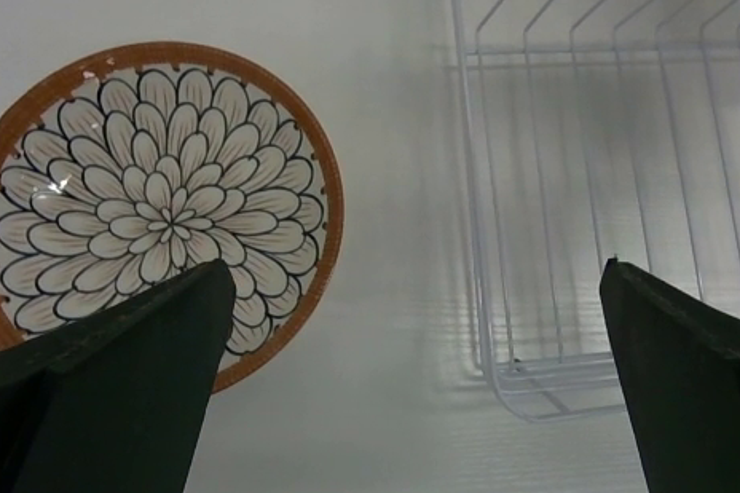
Q1. To reach the plate located at <150, 161> from the image centre, should the gripper move towards or away from the image's right edge?
A1. Away from.

Q2. Does a rightward nudge carry the dish rack located at <649, 126> away from the centre or toward the centre of the image?
A2. Away from the centre.

